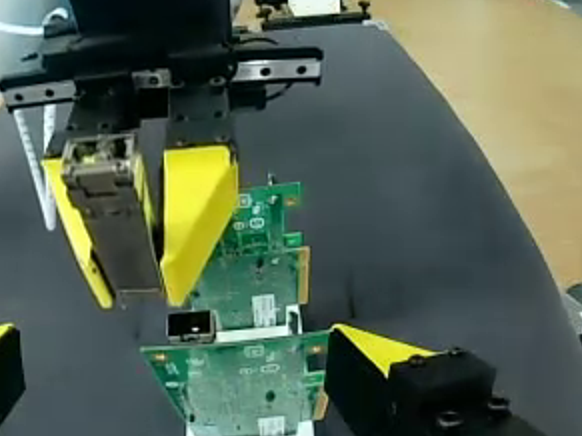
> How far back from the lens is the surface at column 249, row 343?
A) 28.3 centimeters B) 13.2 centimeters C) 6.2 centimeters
B) 13.2 centimeters
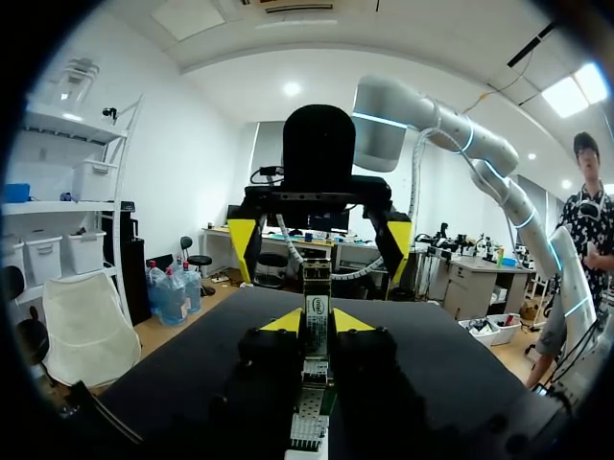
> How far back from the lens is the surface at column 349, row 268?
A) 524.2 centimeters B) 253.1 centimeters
B) 253.1 centimeters
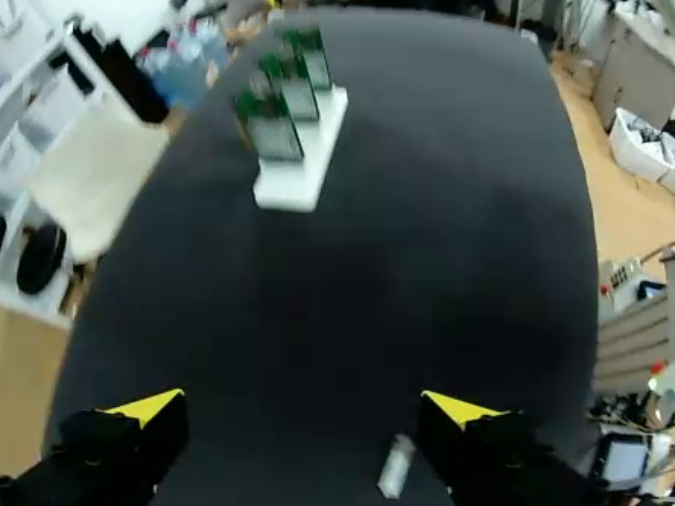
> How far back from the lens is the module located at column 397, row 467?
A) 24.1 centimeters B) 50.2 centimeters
A) 24.1 centimeters
